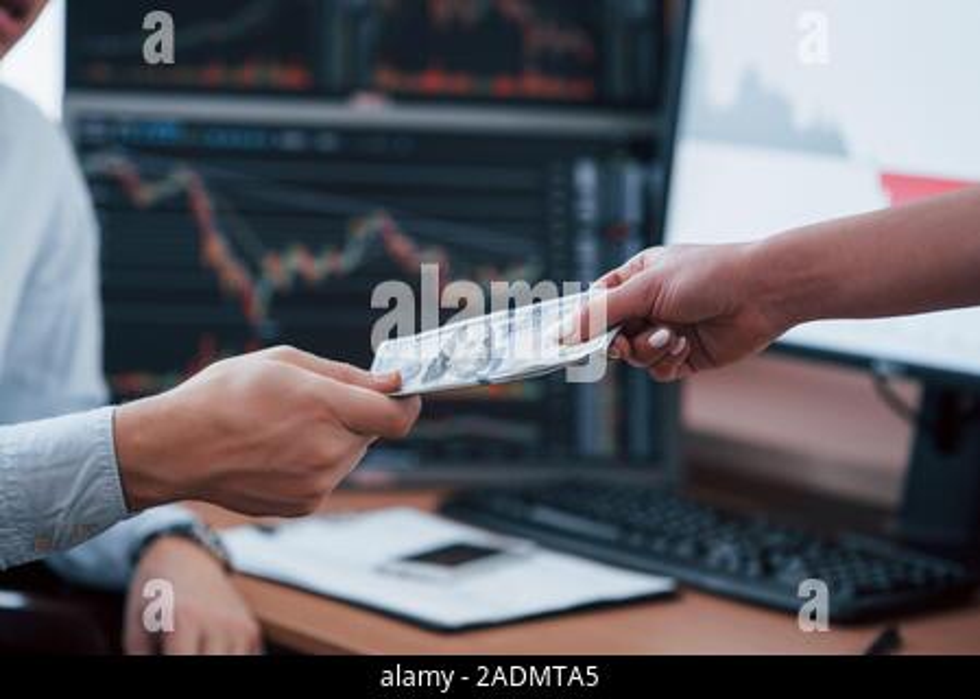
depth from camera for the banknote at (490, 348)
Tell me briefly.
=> Close to 1.38 m.
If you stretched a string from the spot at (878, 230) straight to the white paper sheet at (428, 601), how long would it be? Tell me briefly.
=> It's about 0.38 m.
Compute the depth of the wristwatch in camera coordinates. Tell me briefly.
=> 1.65 m or so.
